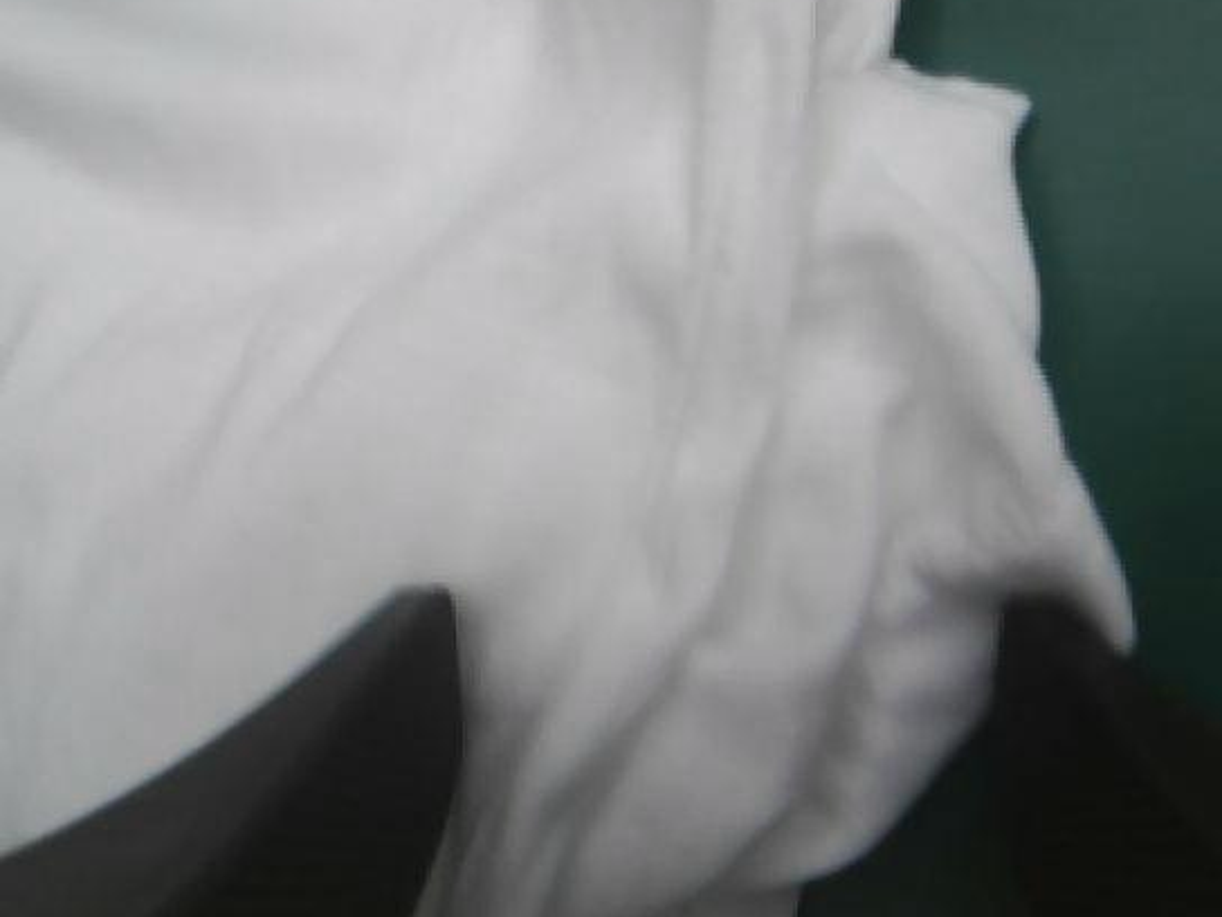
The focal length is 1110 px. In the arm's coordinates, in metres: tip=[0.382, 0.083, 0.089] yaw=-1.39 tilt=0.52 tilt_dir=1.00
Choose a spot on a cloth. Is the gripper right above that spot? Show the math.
Cloth: at (522, 252)
Where the gripper would land: (728, 673)
Error right in the image ≈ -0.030 m
Error up in the image ≈ 0.047 m
Image right, in the arm's axes = (cos(yaw), sin(yaw)) = (cos(-1.39), sin(-1.39)) = (0.180, -0.984)
Image up, in the arm's axes = (-sin(yaw), cos(yaw)) = (0.984, 0.180)
Move = error right · image right + error up · image up = -0.030 · (0.180, -0.984) + 0.047 · (0.984, 0.180) = (0.041, 0.038) m
New position = tip + move = (0.382, 0.083) + (0.041, 0.038) = (0.423, 0.121) m
Length of the move = √(0.041² + 0.038²) = 0.056 m
Lined up (within 0.02 m)? 0.056 ≥ 0.02, so no
